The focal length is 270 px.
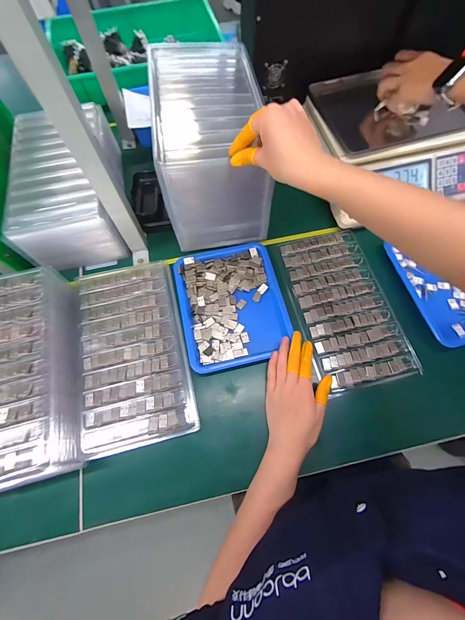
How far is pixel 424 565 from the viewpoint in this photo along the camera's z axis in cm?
15.5

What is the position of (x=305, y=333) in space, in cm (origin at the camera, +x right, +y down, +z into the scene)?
(12.4, 4.0, 46.2)

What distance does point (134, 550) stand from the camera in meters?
1.025

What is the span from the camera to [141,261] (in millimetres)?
528

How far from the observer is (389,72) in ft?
1.572

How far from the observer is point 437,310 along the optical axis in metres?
0.473

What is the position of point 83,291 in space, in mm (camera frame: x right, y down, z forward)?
(-262, -32, 478)

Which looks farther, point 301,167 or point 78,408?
point 78,408

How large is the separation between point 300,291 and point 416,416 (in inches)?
10.47

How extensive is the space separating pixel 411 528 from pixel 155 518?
3.964ft

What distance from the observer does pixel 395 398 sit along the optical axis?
0.442 meters

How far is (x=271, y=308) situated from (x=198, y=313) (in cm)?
12.9

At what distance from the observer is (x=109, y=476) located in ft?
1.308

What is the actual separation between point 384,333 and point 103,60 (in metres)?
0.727

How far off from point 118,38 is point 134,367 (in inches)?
36.43

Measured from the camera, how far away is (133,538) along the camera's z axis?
1.033 metres

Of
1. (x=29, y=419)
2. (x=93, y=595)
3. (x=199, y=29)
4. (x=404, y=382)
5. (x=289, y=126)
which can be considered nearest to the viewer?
(x=289, y=126)

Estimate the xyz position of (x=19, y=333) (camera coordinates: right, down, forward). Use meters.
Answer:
(-0.307, 0.034, 0.390)

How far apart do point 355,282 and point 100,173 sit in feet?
1.444

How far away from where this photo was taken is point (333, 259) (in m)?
0.511

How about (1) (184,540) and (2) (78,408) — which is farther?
(1) (184,540)

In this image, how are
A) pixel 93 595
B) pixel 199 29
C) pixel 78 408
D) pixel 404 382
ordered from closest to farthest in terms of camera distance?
pixel 78 408, pixel 404 382, pixel 199 29, pixel 93 595

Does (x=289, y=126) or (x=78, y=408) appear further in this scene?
(x=78, y=408)
